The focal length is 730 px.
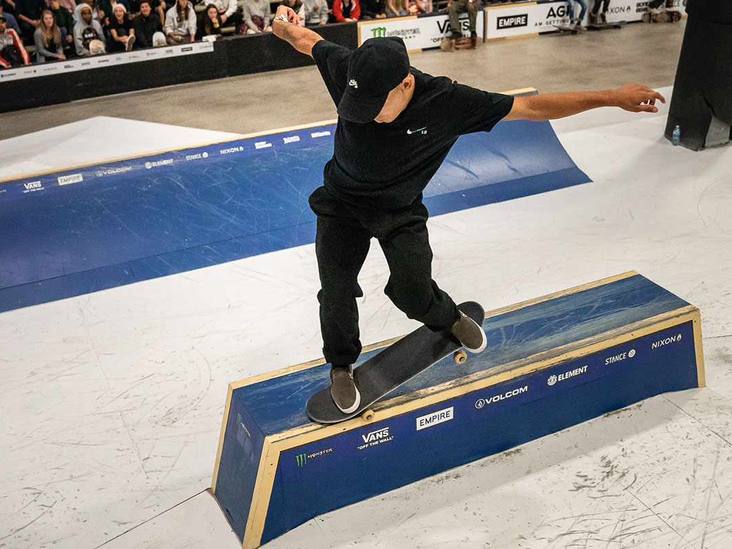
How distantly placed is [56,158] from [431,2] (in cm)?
893

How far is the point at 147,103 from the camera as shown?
1126 cm

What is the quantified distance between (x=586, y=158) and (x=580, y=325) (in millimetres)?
4307

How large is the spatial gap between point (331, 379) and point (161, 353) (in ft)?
6.52

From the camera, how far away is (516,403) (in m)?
3.81

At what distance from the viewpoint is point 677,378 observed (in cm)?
424

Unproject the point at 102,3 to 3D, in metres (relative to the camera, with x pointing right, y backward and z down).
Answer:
(-4.43, -12.26, -4.55)

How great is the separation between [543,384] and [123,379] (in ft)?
8.71

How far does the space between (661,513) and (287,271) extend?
3.47m

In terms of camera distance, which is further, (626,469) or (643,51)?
(643,51)

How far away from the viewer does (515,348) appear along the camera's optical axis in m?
3.91

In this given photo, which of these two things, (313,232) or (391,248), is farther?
(313,232)

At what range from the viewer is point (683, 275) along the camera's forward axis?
18.4ft

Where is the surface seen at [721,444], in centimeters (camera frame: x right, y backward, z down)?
(189, -383, 90)

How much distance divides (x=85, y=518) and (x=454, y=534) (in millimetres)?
1819

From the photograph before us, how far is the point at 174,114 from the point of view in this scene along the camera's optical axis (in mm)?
10643

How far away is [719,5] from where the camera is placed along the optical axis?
7.40 metres

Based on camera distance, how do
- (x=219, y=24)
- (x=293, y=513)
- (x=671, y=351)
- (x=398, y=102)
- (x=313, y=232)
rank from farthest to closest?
(x=219, y=24) > (x=313, y=232) > (x=671, y=351) > (x=293, y=513) > (x=398, y=102)

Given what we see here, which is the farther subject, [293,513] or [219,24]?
[219,24]

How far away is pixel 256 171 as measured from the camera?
7.00 m

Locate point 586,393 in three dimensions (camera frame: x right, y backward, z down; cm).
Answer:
(122, -400, 66)

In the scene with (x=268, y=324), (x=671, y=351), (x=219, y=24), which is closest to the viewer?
(x=671, y=351)

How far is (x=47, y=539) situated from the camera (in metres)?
3.51
